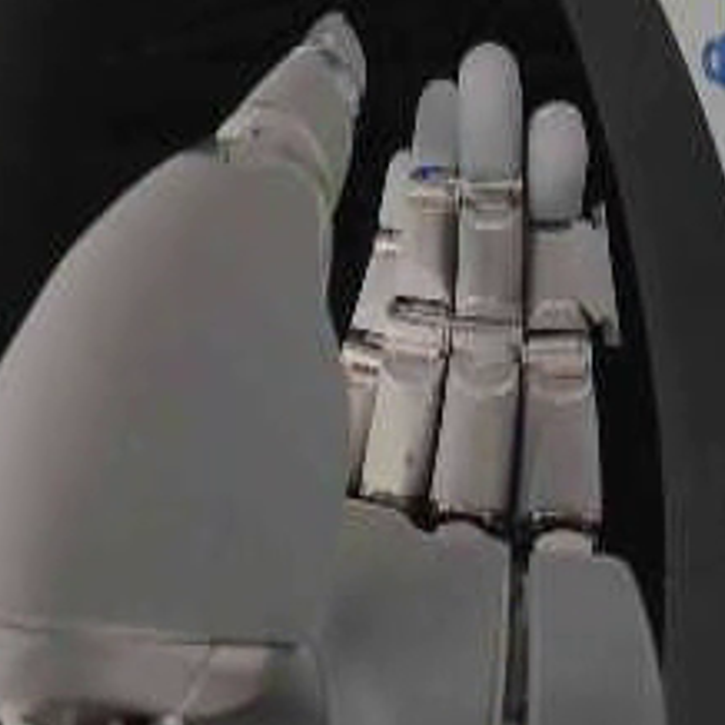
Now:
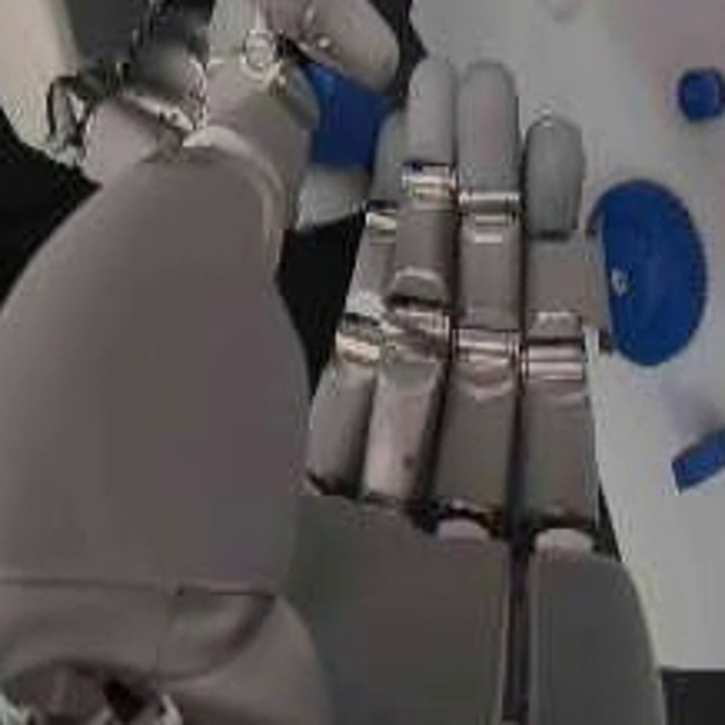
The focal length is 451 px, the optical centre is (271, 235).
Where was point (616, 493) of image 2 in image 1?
out of view
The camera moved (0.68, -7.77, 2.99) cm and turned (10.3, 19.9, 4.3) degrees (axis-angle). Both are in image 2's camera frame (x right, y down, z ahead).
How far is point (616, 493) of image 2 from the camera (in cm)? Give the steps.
In image 1: out of view, so can't triangulate
Estimated depth ≈ 16.9 cm
